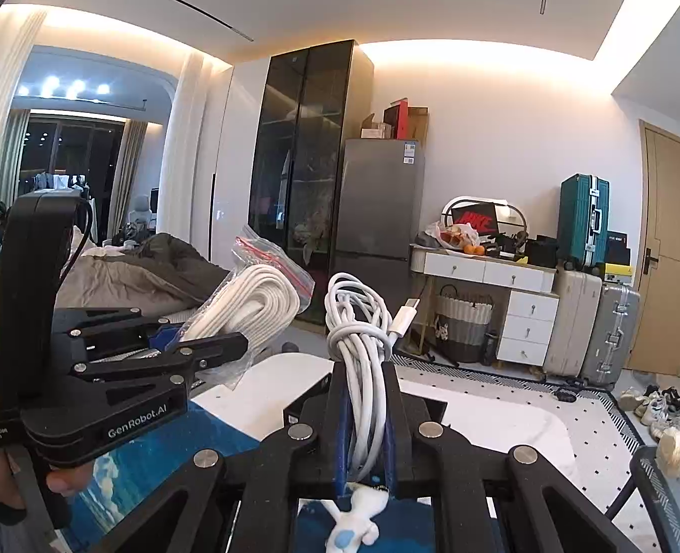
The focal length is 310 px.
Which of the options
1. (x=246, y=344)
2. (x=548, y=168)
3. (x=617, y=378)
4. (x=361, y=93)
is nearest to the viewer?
(x=246, y=344)

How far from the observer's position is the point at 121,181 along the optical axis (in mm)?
3384

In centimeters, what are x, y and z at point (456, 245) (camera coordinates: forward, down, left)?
(186.4, -20.7, -74.1)

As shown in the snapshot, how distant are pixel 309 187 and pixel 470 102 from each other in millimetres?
1487

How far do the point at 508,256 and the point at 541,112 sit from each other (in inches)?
51.09

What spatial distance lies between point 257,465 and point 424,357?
207.8 cm

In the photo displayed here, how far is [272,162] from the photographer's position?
240.1 centimetres

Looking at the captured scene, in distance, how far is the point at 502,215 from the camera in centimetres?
197.2

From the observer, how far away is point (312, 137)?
2225mm

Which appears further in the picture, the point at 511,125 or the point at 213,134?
the point at 213,134

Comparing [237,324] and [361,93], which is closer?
[237,324]

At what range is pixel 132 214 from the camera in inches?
126.30

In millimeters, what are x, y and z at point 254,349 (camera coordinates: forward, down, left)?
(227, 56, 67)

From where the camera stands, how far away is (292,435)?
7.7cm

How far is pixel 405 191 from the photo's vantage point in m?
1.886

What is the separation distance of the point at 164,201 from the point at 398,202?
208.2 cm

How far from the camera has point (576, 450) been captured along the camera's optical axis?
3.025 ft

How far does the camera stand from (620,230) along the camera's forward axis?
5.383ft

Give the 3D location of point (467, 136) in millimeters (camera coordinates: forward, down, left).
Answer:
(2095, -1121, -974)

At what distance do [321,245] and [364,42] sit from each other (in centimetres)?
180.8

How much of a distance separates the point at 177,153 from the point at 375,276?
2151mm

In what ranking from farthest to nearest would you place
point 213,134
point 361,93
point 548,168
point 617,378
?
point 213,134, point 361,93, point 548,168, point 617,378

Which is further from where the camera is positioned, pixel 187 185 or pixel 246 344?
pixel 187 185
